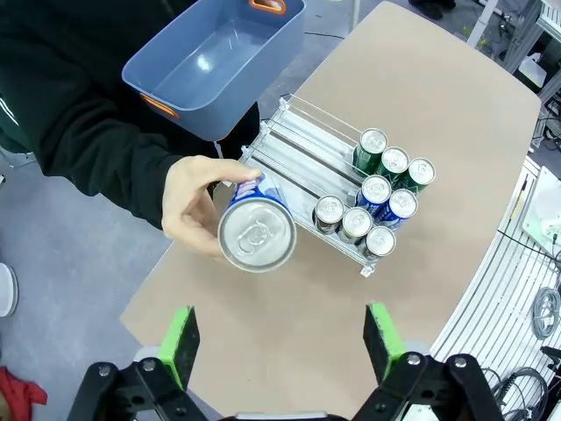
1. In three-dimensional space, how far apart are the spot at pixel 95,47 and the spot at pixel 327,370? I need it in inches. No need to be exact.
30 inches
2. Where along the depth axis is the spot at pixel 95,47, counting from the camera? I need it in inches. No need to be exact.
16 inches
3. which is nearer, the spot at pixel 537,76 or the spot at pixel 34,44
the spot at pixel 34,44
